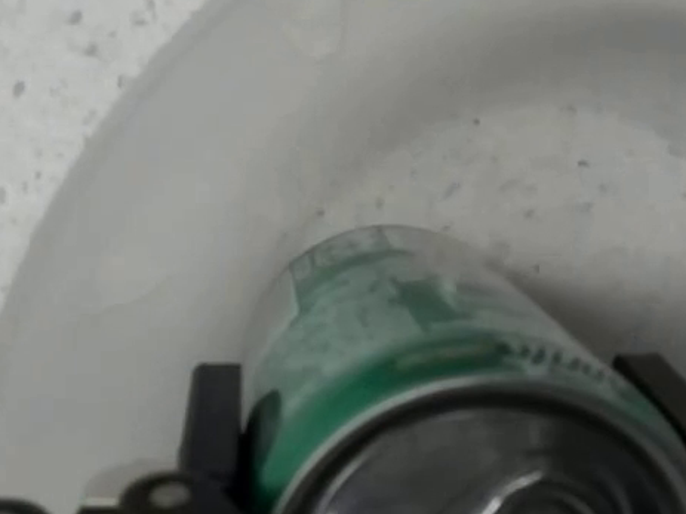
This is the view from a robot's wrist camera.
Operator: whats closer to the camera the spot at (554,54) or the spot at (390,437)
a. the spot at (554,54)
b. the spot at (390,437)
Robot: b. the spot at (390,437)
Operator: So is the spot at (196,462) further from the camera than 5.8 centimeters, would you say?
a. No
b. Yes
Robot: b. Yes
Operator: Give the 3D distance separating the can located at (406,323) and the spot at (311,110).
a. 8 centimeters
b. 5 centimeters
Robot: a. 8 centimeters
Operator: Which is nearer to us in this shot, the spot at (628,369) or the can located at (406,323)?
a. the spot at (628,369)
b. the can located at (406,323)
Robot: b. the can located at (406,323)
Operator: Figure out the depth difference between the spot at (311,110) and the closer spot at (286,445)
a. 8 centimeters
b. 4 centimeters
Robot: a. 8 centimeters
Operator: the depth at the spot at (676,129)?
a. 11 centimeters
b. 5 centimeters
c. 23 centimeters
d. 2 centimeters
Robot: c. 23 centimeters
